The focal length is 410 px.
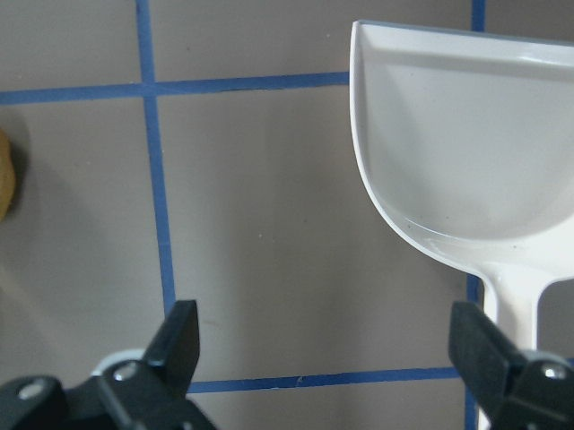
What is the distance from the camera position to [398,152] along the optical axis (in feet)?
1.005

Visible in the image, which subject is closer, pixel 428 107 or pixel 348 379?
pixel 428 107

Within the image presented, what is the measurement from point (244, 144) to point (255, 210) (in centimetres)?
4.9

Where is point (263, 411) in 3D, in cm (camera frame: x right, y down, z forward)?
(-2.2, 15.8, 33.1)

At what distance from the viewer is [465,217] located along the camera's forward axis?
0.320 m

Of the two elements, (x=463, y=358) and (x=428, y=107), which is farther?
(x=428, y=107)

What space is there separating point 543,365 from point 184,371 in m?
0.092

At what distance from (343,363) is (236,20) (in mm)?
273

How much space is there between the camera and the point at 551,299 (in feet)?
1.066

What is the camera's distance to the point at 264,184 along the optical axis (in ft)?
1.006

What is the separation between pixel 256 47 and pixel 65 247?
0.206m

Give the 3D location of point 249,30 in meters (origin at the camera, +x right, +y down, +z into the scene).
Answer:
(-0.030, -0.134, 0.301)

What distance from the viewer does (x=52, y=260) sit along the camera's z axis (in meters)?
0.313

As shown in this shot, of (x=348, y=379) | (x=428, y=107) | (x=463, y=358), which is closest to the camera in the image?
(x=463, y=358)

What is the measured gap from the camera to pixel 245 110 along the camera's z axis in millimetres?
303

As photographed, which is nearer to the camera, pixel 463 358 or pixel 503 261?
pixel 463 358

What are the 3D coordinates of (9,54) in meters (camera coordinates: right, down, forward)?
(-0.205, -0.117, 0.301)

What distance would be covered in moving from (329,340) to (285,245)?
8.5cm

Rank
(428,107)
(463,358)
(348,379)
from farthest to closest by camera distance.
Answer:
(348,379) > (428,107) > (463,358)

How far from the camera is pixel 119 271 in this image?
314 millimetres

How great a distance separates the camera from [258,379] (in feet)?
1.072

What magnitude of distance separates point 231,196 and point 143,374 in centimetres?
22.0

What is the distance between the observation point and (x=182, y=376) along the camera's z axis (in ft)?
0.371
